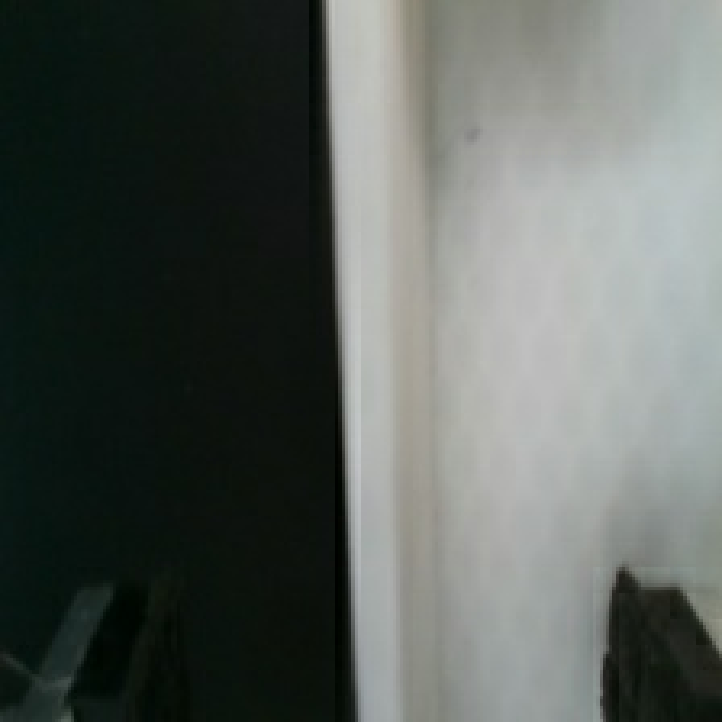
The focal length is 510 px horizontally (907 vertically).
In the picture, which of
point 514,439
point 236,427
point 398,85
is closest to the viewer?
point 398,85

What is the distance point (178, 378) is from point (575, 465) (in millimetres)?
81

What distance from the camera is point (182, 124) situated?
101 millimetres

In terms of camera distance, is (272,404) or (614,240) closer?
(614,240)

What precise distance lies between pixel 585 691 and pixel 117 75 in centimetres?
11.2

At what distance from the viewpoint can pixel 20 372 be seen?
0.422 ft

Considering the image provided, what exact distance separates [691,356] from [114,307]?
0.112 meters

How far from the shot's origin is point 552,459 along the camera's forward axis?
0.284 feet

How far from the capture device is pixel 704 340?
0.076 metres

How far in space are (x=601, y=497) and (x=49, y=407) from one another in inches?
4.93

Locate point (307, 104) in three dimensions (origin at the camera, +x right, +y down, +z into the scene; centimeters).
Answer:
(-1.0, -2.5, 9.1)

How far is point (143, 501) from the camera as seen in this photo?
12.0cm

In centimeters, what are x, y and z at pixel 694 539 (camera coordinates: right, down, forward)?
(5.2, 1.7, 8.2)

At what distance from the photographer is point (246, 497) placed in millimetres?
112

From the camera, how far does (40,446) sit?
13.1 cm

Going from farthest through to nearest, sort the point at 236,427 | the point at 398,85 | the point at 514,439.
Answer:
the point at 236,427 > the point at 514,439 > the point at 398,85

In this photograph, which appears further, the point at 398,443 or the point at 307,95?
the point at 307,95

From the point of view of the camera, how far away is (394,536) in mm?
71

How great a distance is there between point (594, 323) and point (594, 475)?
0.015 meters

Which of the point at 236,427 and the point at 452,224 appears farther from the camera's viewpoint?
the point at 236,427

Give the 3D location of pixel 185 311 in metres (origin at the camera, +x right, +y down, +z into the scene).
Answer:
(-0.038, -0.005, 0.108)

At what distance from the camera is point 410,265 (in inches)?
2.95
